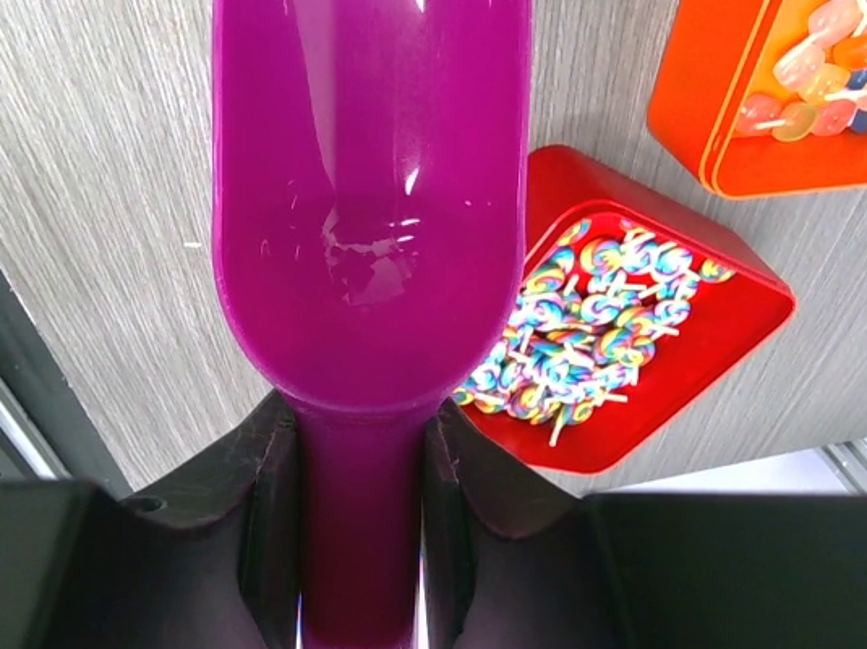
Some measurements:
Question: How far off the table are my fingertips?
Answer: 18.1 centimeters

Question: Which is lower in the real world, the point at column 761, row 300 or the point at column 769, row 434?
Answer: The point at column 769, row 434

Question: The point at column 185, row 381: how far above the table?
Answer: 0.0 centimeters

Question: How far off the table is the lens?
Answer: 27.6 centimeters

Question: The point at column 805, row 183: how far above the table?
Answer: 5.1 centimeters

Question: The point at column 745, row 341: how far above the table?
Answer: 5.1 centimeters

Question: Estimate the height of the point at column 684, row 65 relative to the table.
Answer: 1.8 centimeters

